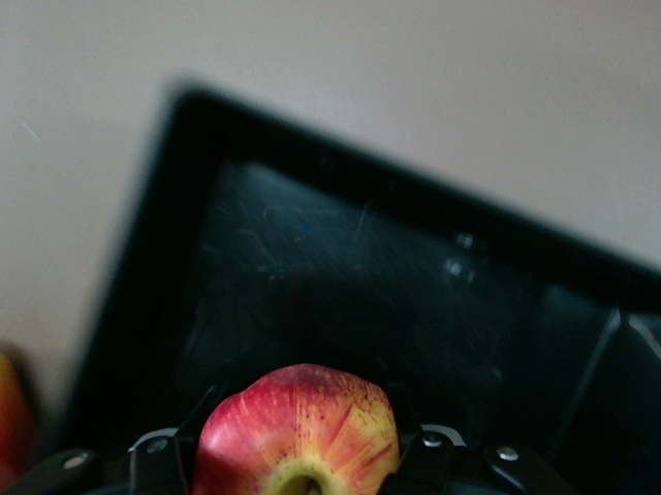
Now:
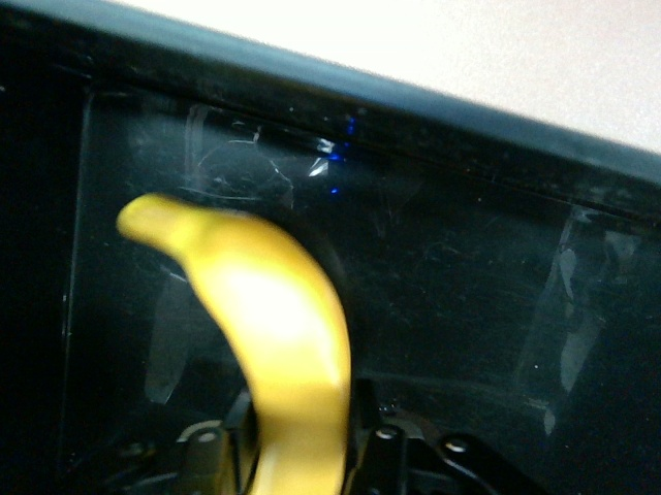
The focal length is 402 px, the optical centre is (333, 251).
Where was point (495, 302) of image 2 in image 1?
[443, 298]
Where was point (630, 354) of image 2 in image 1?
[521, 337]
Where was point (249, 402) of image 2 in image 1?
on the gripper
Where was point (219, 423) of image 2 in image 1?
on the gripper
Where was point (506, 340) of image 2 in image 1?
[449, 323]
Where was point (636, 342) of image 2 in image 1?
[524, 330]
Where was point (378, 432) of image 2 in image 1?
on the gripper
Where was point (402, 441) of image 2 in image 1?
on the gripper
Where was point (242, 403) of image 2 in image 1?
on the gripper
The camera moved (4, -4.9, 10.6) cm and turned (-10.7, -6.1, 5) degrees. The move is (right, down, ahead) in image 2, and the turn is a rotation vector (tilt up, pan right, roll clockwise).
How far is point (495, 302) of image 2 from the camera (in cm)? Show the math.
Same point in image 1: (443, 298)
Lens distortion: small
Without the rotation = (443, 298) rotated by (10.7, 6.1, -5) degrees = (491, 211)
Parallax in y = 211 - 302 = -91 px
Pixels from centre = 211 - 251 = -40 px
Depth = (focal length · move down - pixels from centre · move ahead) / parallax = (402 · (-4.9) - (-40) · 10.6) / (-91) = (-1969.8 - (-424)) / (-91) = -1545.8 / (-91) = 17.0 cm
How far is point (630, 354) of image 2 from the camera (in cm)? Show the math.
Same point in image 1: (521, 337)
Lens distortion: small
Without the rotation = (521, 337) rotated by (10.7, 6.1, -5) degrees = (576, 244)
Parallax in y = 244 - 354 = -110 px
Pixels from centre = 244 - 251 = -7 px
Depth = (focal length · move down - pixels from centre · move ahead) / parallax = (402 · (-4.9) - (-7) · 10.6) / (-110) = (-1969.8 - (-74.2)) / (-110) = -1895.6 / (-110) = 17.2 cm
